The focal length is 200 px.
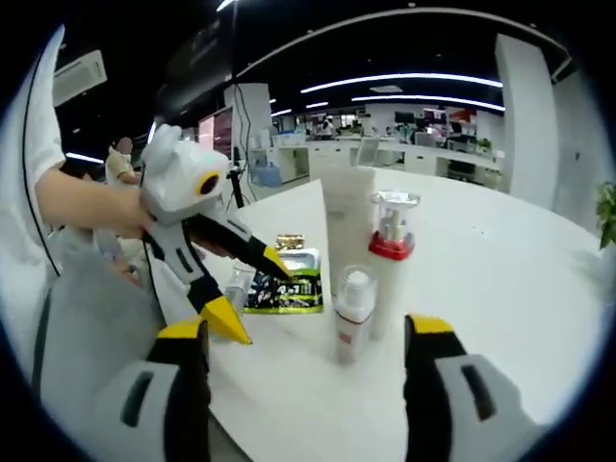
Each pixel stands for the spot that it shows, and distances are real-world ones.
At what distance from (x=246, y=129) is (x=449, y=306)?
15.281ft

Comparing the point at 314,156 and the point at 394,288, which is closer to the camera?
the point at 394,288

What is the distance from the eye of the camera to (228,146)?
0.654m

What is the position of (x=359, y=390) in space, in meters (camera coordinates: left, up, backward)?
(-0.054, -0.162, -0.151)

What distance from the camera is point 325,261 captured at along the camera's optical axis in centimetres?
36.0

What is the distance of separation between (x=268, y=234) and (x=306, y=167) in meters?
3.652

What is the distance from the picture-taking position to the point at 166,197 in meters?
0.135

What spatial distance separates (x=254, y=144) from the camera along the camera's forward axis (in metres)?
4.018

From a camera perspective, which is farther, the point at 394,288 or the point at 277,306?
the point at 277,306

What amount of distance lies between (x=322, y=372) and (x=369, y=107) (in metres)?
5.957

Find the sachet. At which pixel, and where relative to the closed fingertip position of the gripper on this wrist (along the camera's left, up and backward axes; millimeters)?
(289,288), offset (38, -35, -174)

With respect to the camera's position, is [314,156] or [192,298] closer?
[192,298]

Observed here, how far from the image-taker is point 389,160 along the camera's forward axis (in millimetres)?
4007

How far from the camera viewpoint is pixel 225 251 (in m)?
0.210

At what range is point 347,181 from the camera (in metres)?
0.174

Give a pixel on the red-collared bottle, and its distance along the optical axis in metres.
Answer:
[393, 255], 0.156 metres

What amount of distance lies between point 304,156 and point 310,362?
12.728ft

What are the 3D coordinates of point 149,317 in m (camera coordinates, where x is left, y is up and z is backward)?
(0.278, -0.155, -0.252)

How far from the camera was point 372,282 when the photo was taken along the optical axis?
146 mm
